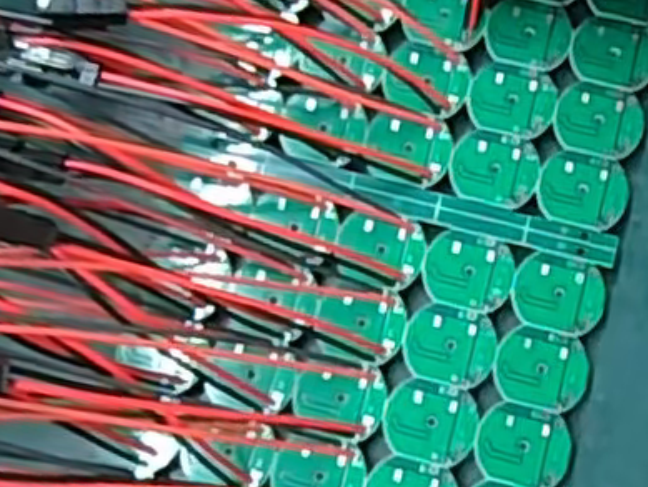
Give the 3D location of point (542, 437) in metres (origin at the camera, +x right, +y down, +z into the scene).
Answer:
(0.051, 0.045, 0.244)

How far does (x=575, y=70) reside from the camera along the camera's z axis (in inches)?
10.42

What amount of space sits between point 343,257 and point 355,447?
45 millimetres

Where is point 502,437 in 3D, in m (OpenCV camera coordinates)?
(0.041, 0.045, 0.245)

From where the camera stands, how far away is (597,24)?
26.7cm

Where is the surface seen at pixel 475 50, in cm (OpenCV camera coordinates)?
(3.9, -4.9, 26.8)

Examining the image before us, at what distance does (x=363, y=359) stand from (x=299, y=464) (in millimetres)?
28

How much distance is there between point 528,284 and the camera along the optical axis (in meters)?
0.253

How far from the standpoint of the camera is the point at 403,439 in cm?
24.8

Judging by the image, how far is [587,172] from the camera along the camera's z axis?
0.257 metres

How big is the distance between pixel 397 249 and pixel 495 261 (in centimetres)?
2.4

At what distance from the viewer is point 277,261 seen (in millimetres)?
254

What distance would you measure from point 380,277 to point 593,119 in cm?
6.6

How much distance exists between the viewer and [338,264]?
0.839ft

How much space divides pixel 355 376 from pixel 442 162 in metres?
0.057

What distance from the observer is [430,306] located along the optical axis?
254mm

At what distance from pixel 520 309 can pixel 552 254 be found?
16 mm

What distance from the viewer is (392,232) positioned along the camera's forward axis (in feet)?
0.848
